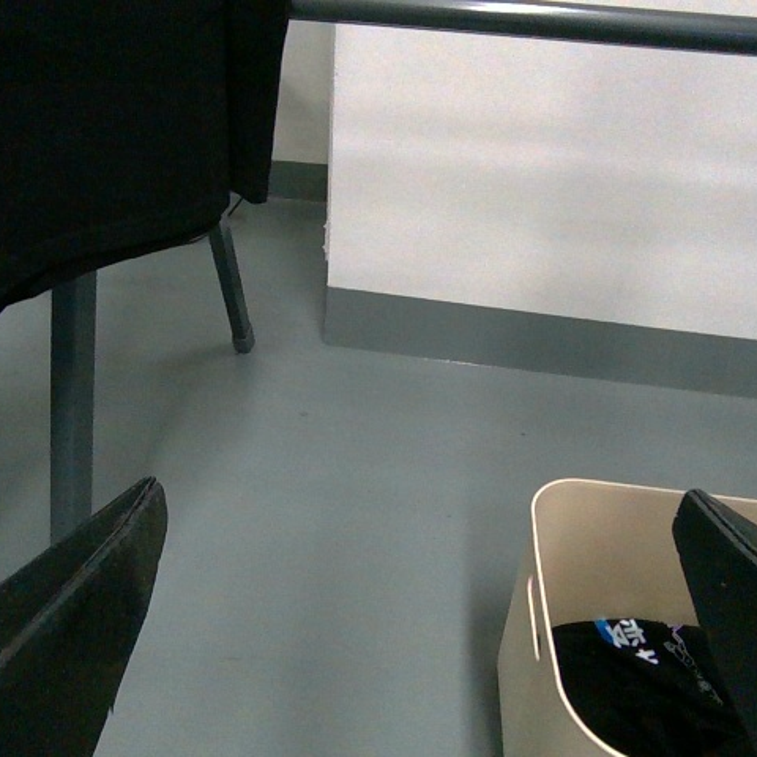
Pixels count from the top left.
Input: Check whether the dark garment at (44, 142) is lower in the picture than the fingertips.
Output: no
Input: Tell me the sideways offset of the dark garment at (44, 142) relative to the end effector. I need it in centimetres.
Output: left by 19.3 centimetres
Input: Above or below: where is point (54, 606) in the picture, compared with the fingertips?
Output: below
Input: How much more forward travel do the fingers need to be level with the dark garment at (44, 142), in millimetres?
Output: 311 millimetres
